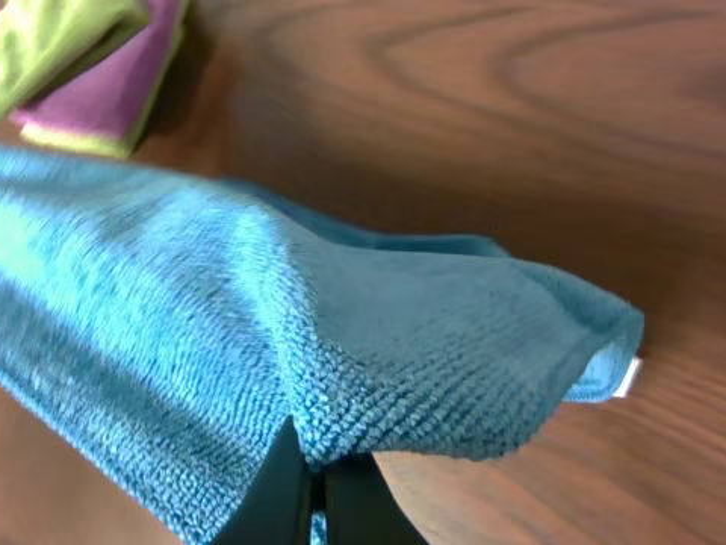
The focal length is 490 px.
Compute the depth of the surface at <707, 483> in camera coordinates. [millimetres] Roughly 213 millimetres.
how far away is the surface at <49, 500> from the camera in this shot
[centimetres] Looks like 33.7 centimetres.
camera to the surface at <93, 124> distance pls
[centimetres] It's 38.3 centimetres away.
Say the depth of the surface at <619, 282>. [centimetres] The depth is 24.3 centimetres.
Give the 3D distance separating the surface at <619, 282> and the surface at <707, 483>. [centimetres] Somewhere around 8.8 centimetres.
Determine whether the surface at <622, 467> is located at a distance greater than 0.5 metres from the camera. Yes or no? no
